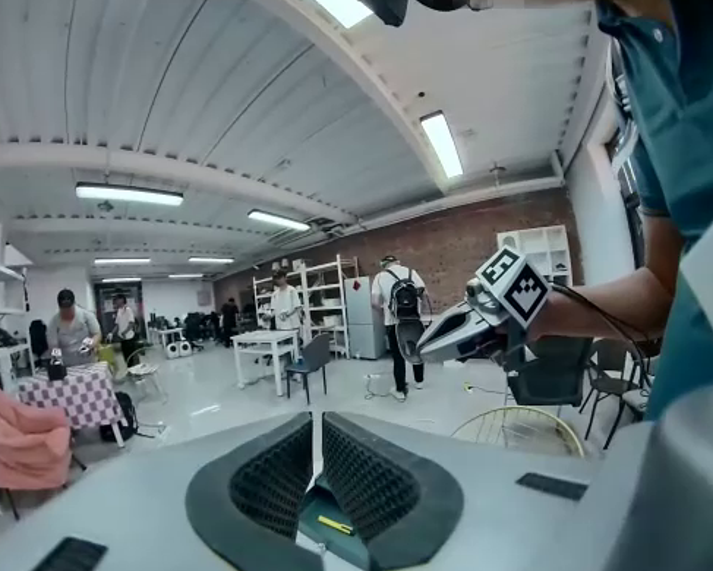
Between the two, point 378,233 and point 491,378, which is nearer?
point 491,378

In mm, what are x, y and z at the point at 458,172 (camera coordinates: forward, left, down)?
(2974, -1507, -1637)

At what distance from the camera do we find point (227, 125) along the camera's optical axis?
1892mm

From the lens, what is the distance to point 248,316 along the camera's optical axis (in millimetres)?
6135

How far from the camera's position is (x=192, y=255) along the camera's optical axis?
5.462 metres

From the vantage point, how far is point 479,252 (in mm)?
4158

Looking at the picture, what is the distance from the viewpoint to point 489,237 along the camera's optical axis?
4054 millimetres

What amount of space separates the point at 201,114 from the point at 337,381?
13.427ft

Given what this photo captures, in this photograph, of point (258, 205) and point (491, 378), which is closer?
point (491, 378)

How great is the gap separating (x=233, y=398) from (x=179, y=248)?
4959 mm

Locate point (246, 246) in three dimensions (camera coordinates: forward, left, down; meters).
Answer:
(6.178, 3.324, -1.257)

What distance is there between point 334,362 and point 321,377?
891mm

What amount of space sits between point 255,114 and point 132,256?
17.570 feet

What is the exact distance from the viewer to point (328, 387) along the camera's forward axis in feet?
10.644

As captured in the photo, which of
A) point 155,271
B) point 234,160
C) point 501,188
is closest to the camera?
point 234,160

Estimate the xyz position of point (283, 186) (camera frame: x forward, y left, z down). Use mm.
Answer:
(3507, 1207, -1734)

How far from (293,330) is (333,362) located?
145.9cm

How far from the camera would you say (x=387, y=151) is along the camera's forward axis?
9.893ft

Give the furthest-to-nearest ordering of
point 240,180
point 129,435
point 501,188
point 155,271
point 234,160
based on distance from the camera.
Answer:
point 155,271 > point 501,188 > point 240,180 > point 234,160 > point 129,435

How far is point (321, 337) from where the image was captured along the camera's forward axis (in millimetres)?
2820

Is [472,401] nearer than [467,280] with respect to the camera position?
Yes

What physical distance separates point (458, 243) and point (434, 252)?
0.531 meters

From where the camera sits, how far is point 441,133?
2147mm
